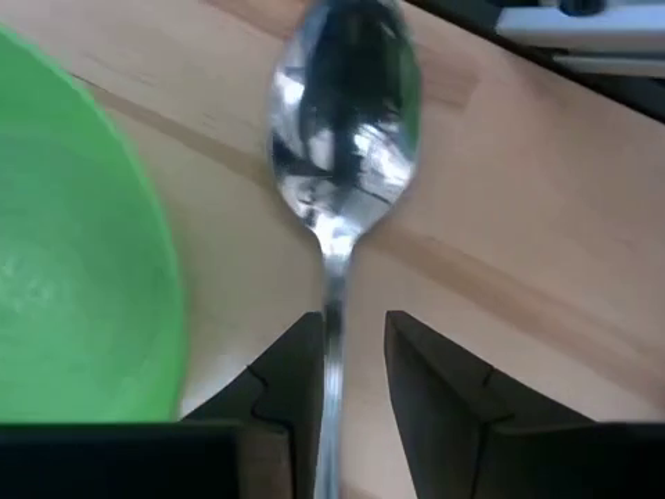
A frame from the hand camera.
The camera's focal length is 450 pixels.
Operator: Work out how much farther the point at (437, 200) lies from the camera than the point at (398, 315) does. Report lengths in inches. Format: JSON
Robot: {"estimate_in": 0.9}
Operator: Measure the metal spoon @ (341, 118) to the point at (628, 233), straight line. Report lengths in inches. Format: JSON
Robot: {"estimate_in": 3.5}
Operator: What is the distance between the camera and the metal spoon @ (341, 118) in inches? Format: JSON
Robot: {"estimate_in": 4.5}
